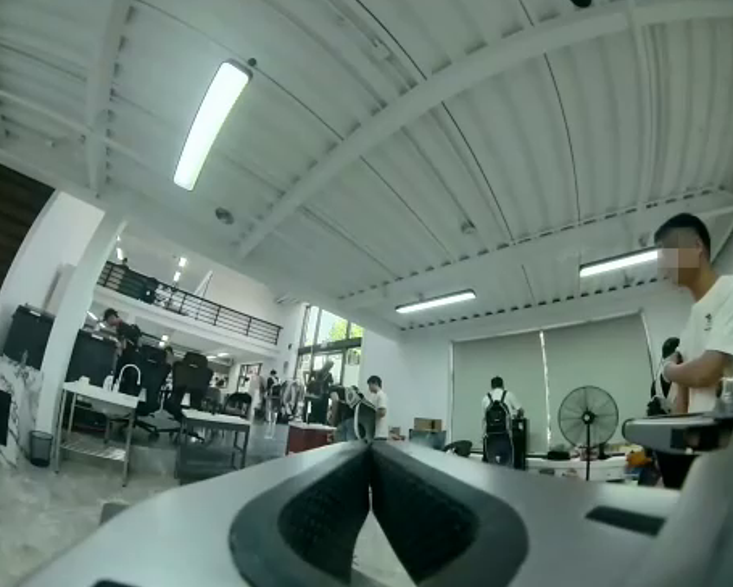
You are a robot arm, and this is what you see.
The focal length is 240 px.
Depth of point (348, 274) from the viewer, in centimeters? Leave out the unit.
388.8
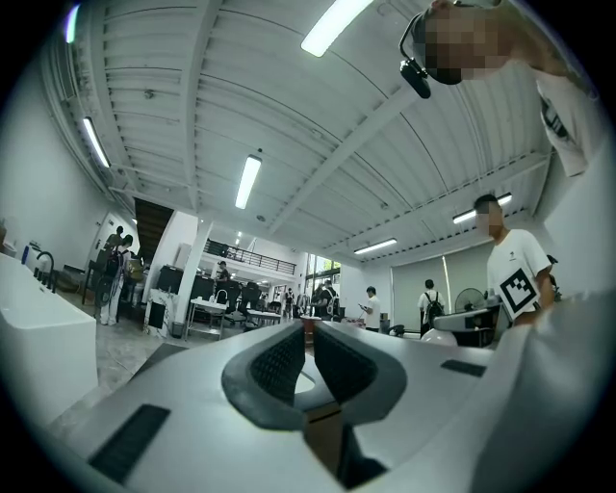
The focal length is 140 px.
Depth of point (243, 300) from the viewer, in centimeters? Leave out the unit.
372.3
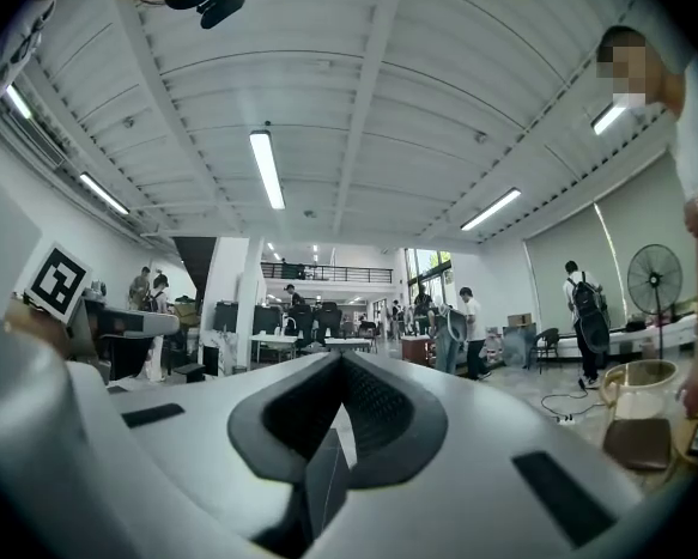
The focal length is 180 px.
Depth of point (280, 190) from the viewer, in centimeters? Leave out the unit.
213.3
